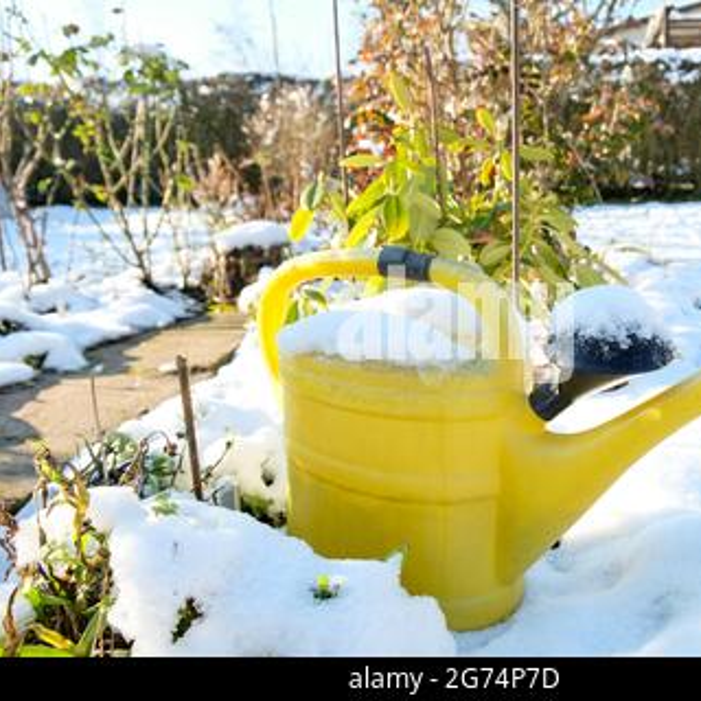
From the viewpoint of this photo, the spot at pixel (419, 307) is 42.7 in away.
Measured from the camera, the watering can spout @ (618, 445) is 42.8 in away.
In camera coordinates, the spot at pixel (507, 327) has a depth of 42.6 in.
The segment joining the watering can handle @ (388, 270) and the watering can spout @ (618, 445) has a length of 11.8 in.
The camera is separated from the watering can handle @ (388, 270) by 45.7 in.
